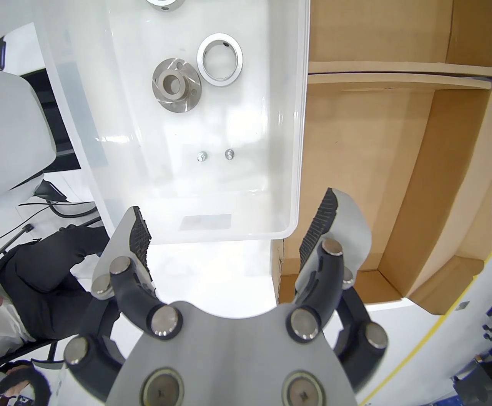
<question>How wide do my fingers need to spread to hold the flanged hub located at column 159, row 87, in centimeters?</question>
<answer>approximately 5.5 cm</answer>
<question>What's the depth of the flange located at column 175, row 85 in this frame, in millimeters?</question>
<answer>approximately 201 mm</answer>
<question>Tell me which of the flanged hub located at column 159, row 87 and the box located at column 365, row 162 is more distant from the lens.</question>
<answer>the box</answer>
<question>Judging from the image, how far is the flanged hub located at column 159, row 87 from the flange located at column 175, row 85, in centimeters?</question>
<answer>approximately 1.8 cm</answer>
